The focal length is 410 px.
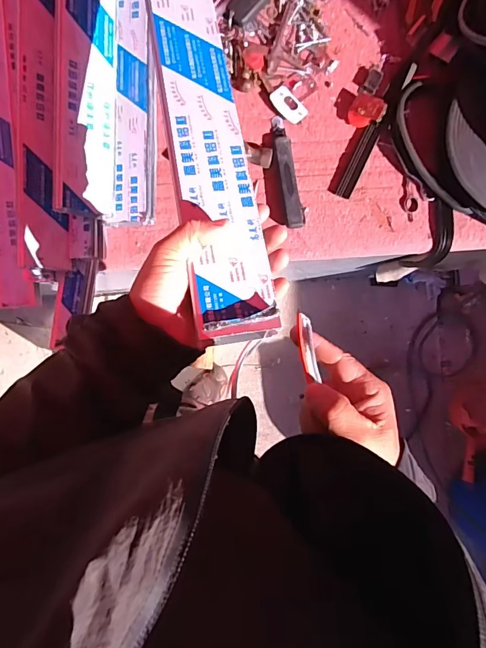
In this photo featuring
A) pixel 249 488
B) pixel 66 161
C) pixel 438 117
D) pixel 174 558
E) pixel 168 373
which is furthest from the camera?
pixel 438 117

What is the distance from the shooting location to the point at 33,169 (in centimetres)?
52.7

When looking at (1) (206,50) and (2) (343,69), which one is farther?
(2) (343,69)

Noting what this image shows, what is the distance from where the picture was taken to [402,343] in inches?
54.64

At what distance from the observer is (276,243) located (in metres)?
0.34

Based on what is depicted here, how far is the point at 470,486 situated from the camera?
1.27m

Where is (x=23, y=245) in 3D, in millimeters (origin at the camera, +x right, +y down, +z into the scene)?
(-285, -102, 526)

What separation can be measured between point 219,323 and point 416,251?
0.47 meters

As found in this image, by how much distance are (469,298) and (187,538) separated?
1.49 metres

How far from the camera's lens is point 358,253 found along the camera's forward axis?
64.4 centimetres

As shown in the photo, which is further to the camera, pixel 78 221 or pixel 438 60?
pixel 438 60

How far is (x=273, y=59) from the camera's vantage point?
60.0 cm

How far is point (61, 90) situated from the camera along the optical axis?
1.602 ft

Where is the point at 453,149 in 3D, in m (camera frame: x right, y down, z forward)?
(0.308, -0.256, 0.596)

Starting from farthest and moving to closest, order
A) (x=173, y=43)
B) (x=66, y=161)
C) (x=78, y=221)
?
1. (x=78, y=221)
2. (x=66, y=161)
3. (x=173, y=43)

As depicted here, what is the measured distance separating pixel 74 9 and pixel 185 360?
18.37 inches

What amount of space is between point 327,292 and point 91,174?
3.203ft

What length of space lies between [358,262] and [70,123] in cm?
81.0

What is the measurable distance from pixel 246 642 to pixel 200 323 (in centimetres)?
19.9

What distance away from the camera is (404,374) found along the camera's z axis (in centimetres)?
139.8

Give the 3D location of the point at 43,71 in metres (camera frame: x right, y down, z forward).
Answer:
(-0.261, -0.331, 0.531)

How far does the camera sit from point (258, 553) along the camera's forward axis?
25.8 centimetres

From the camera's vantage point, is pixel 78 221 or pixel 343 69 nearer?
pixel 78 221
